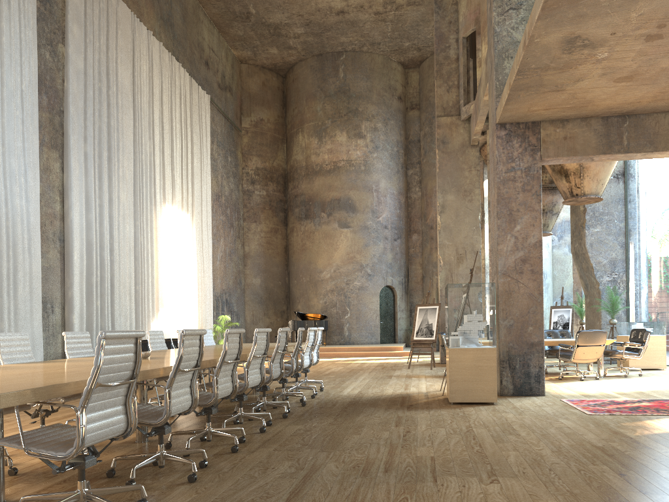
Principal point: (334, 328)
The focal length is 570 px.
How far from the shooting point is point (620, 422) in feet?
19.1

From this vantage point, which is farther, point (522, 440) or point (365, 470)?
point (522, 440)

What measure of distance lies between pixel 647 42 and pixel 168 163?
12597 millimetres

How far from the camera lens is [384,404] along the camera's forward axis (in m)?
7.45

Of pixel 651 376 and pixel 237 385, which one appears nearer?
pixel 237 385

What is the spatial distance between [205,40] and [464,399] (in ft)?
55.0

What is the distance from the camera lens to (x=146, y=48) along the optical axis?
14.4 metres

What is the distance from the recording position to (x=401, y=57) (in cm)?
2252

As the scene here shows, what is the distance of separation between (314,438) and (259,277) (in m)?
18.3

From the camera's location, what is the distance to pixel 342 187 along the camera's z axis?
2197cm

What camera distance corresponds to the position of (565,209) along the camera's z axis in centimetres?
2265

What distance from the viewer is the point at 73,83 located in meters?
11.4

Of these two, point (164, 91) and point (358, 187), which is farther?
point (358, 187)

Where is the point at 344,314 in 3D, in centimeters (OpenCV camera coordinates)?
(39, -56, 2199)

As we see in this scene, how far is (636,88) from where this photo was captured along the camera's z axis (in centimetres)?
698

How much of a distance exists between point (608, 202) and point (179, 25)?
1303 cm

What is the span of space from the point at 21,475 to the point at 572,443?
4316mm

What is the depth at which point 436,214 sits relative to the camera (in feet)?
73.4

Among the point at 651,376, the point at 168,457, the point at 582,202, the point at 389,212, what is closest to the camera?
the point at 168,457

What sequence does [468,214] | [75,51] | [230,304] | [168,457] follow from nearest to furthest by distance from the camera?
1. [168,457]
2. [75,51]
3. [468,214]
4. [230,304]

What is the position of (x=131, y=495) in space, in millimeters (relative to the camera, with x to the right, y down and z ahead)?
(-1258, 1032, 3562)

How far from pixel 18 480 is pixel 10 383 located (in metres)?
1.39

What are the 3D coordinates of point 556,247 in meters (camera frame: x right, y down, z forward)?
(8.80, -3.21, 22.71)
